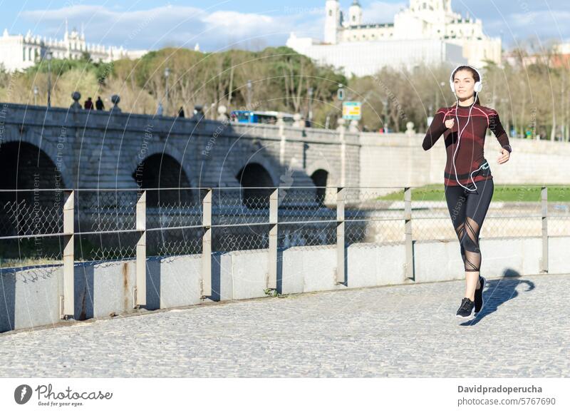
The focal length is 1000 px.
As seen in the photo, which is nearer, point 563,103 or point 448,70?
point 563,103

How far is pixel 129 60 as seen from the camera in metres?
78.0

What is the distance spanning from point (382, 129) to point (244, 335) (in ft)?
228

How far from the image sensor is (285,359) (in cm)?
766

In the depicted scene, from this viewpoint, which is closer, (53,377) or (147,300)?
(53,377)

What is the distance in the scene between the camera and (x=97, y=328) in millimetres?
9484

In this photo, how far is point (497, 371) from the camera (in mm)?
7125

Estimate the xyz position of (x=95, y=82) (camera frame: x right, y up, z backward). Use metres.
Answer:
(-12.80, 8.36, -67.31)

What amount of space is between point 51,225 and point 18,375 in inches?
1201

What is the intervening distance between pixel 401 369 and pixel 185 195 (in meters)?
41.5

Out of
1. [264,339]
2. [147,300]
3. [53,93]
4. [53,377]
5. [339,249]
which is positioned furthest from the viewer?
[53,93]

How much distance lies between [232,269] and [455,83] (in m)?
3.99

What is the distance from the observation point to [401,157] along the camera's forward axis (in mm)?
67125

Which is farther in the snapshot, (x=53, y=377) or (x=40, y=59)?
(x=40, y=59)

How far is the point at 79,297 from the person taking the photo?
33.0 ft

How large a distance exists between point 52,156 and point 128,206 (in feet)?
19.4

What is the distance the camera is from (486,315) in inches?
400

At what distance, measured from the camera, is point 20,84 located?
198ft

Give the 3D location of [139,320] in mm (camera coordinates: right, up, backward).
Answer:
(-1463, -1145, -10023)

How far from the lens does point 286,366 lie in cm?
739

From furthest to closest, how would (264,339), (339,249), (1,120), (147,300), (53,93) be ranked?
(53,93) → (1,120) → (339,249) → (147,300) → (264,339)

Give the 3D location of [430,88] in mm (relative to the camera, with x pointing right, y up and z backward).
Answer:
(9533, 7691, -65312)

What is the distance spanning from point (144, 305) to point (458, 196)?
3.66 m
